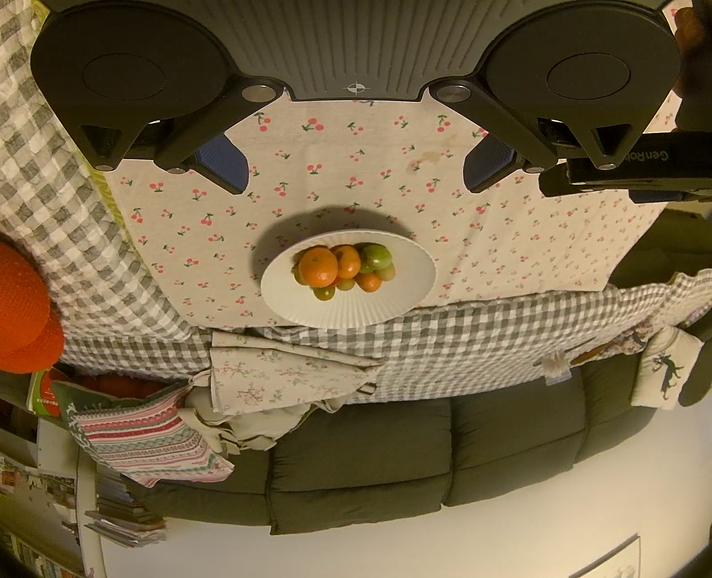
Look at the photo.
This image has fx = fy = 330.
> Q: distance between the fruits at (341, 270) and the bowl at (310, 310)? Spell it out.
Five inches
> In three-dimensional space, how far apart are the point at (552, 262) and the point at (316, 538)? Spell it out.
Forty-seven inches
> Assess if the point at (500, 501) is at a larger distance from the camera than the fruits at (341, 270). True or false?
True
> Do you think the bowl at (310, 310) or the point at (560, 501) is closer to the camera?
The bowl at (310, 310)
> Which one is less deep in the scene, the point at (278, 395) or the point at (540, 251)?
The point at (540, 251)
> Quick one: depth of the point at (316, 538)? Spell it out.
Thirty-seven inches
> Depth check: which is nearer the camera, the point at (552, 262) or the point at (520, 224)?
The point at (520, 224)
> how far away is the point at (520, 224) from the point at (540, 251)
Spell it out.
Four inches
